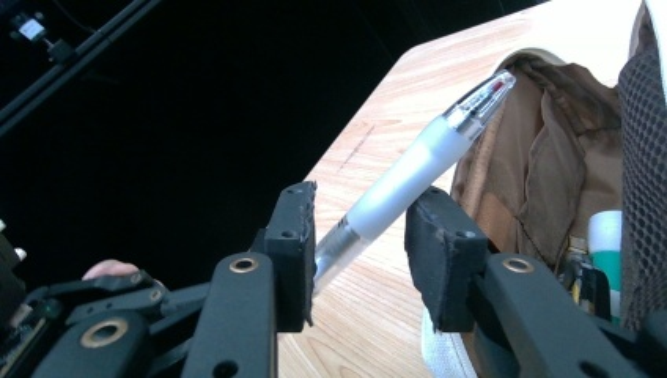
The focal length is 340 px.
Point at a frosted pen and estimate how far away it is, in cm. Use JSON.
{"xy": [445, 137], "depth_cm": 8.3}
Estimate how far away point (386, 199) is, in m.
0.09
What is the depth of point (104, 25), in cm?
90.4
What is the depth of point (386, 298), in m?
0.27
